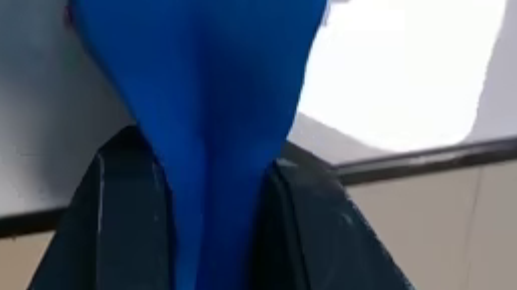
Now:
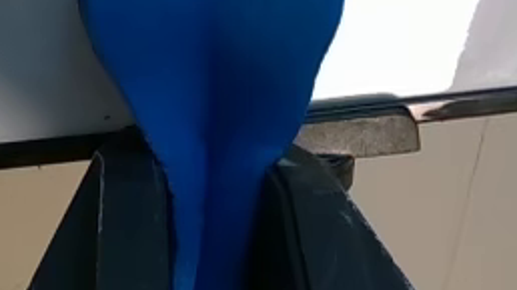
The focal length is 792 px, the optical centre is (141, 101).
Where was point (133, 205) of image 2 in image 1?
on the gripper
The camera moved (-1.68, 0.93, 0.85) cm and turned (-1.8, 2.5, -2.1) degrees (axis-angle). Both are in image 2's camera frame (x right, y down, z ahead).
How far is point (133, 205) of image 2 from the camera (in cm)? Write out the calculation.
In image 1: it moves with the camera, so can't triangulate
Depth by eye ~ 9.7 cm
